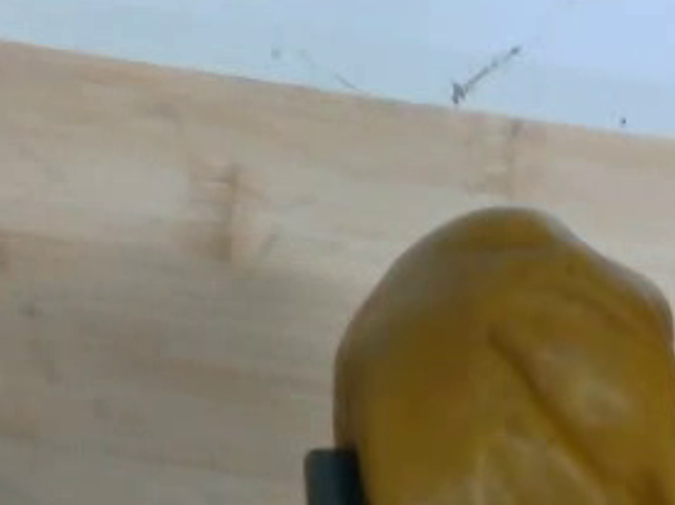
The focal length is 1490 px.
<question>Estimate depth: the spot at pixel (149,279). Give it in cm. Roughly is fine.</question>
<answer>34</answer>
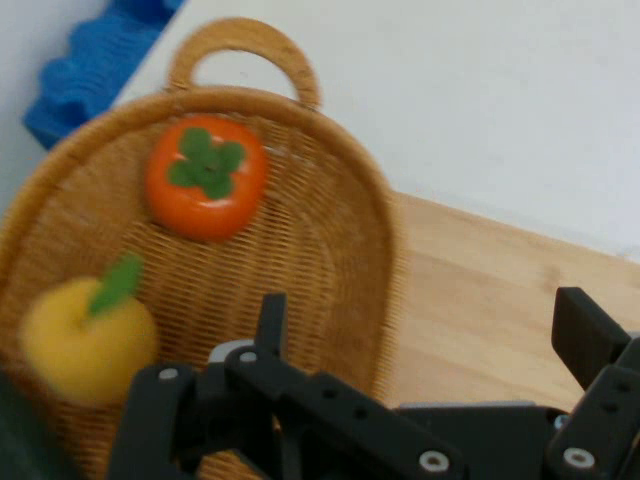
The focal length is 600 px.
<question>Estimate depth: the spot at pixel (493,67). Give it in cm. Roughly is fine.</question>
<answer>54</answer>
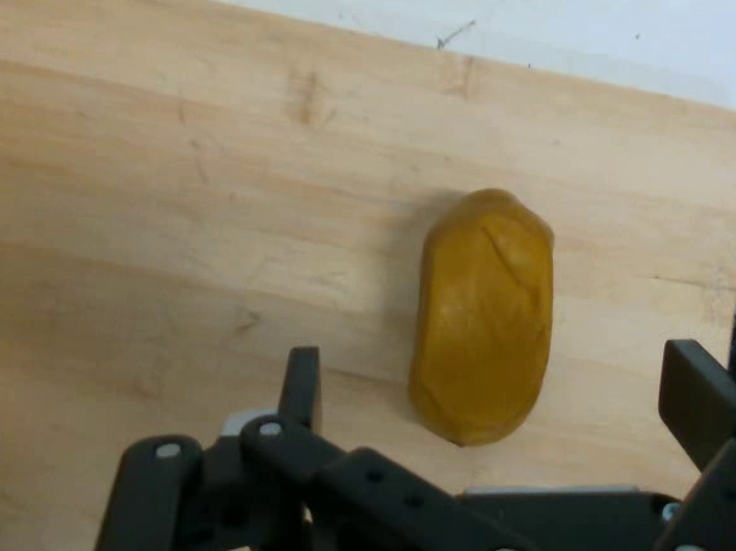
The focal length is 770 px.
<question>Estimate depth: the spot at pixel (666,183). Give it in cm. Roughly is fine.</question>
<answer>33</answer>
